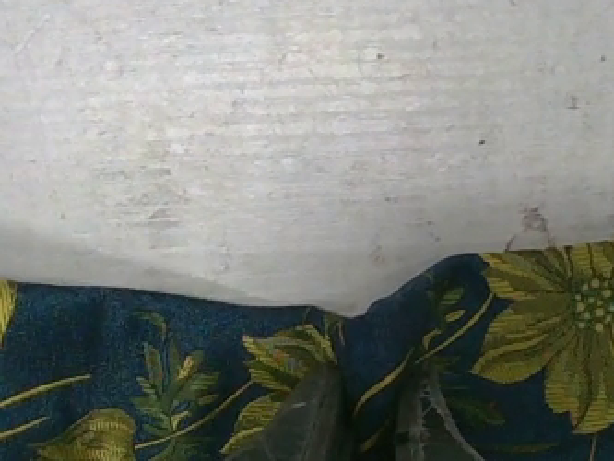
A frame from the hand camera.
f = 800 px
The estimated depth of pixel (244, 98) from the camera is 0.154 metres.
Pixel (297, 4) lies at roughly 0.153 metres from the camera.
The actual distance between pixel (244, 98) and pixel (297, 4) is close to 0.020 metres.
The distance of pixel (609, 319) from pixel (489, 249) is about 0.026 metres.
The z-distance from the camera to pixel (362, 21) is 0.151 metres.
